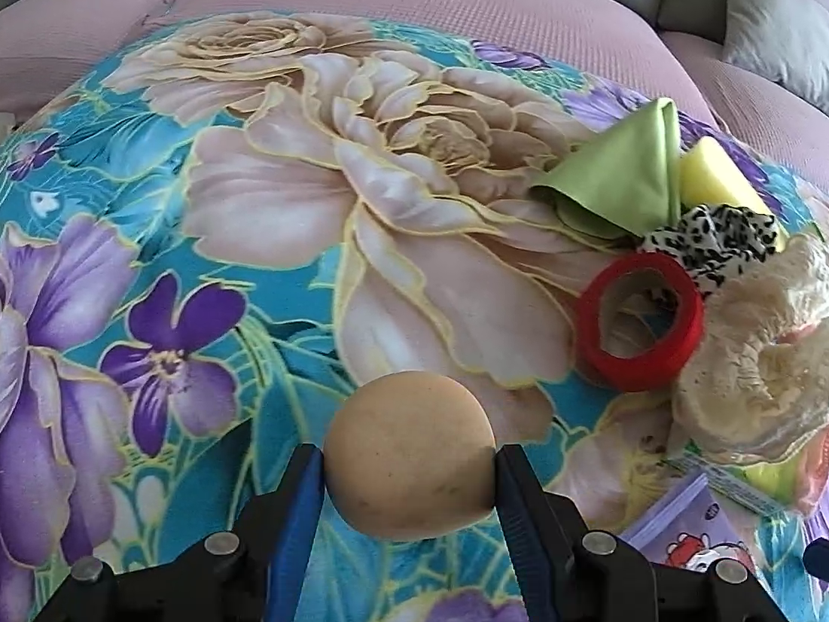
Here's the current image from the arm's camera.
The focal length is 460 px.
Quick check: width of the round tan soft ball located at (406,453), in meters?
0.045 m

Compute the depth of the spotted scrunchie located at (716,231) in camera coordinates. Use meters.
0.172 m.

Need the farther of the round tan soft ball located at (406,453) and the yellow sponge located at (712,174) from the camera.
The yellow sponge is the more distant one.

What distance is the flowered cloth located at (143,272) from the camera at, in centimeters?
About 17.9 cm from the camera.

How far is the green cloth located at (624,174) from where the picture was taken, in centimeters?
It's about 20.0 cm away.

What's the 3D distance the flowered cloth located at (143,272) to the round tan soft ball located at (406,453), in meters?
Close to 0.144 m.

